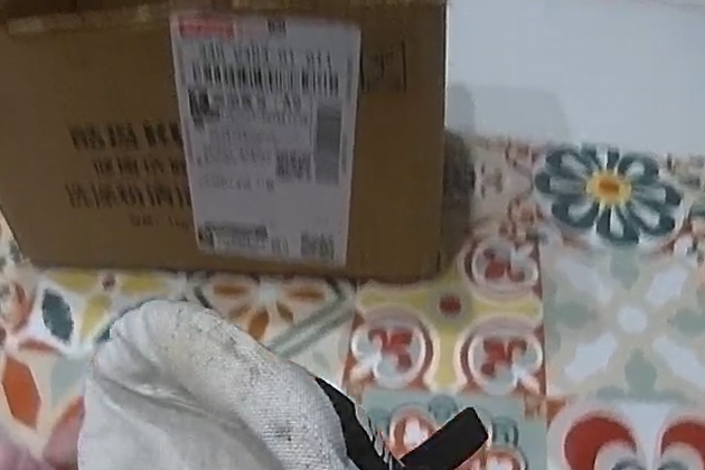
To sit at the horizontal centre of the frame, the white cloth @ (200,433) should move right.
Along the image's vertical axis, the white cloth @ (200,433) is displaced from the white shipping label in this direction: down.
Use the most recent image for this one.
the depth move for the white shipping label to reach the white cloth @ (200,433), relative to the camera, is closer
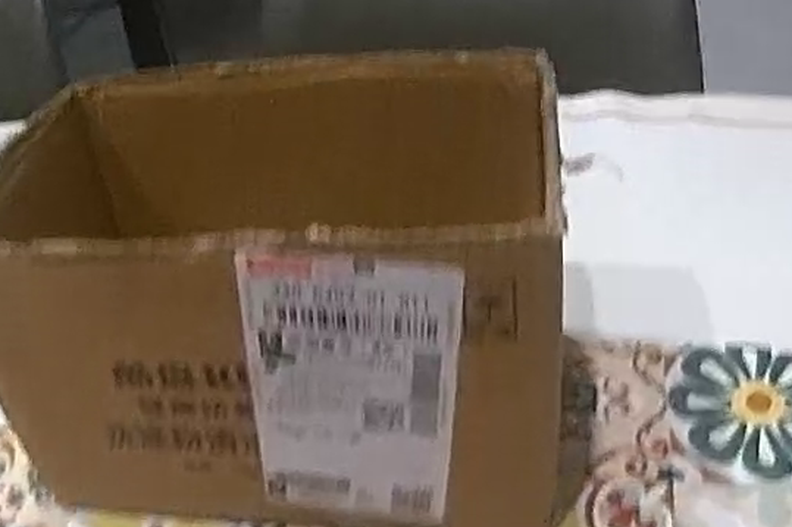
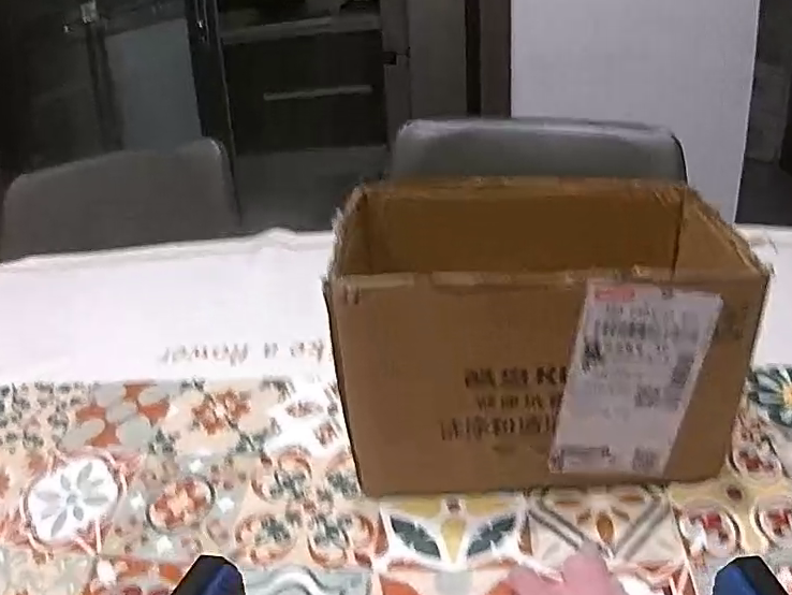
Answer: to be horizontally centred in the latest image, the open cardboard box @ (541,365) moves left.
